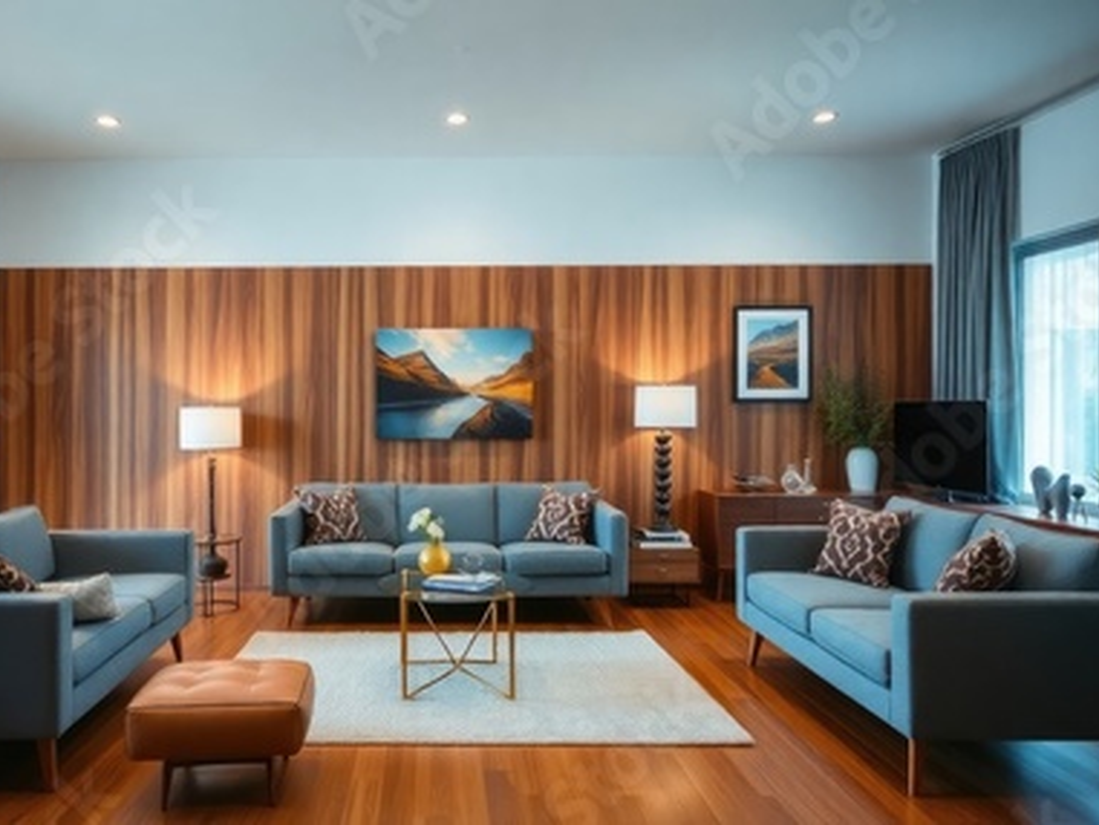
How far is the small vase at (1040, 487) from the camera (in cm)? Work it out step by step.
Opposite edges: (1042, 464), (1039, 514)
Physical size: about 27.5 cm
Apparent size = sqrt((1042 - 1039)^2 + (514 - 464)^2) = 50 px
Focal length: about 810 px
Distance from the camera = focal length * physical size / apparent size = 810 * 27.5 / 50 = 445.5 cm
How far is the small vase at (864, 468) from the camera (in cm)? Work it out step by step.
Opposite edges: (862, 446), (862, 497)
Physical size: about 35.5 cm
Apparent size = 497 - 446 = 51 px
Distance from the camera = focal length * physical size / apparent size = 810 * 35.5 / 51 = 563.8 cm
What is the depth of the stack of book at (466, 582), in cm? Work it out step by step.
Opposite edges: (421, 584), (502, 581)
Physical size: about 38.4 cm
Apparent size = sqrt((502 - 421)^2 + (584 - 581)^2) = 81 px
Distance from the camera = focal length * physical size / apparent size = 810 * 38.4 / 81 = 384.0 cm
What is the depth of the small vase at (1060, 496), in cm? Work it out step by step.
Opposite edges: (1062, 473), (1062, 521)
Physical size: about 25.4 cm
Apparent size = 521 - 473 = 48 px
Distance from the camera = focal length * physical size / apparent size = 810 * 25.4 / 48 = 428.6 cm
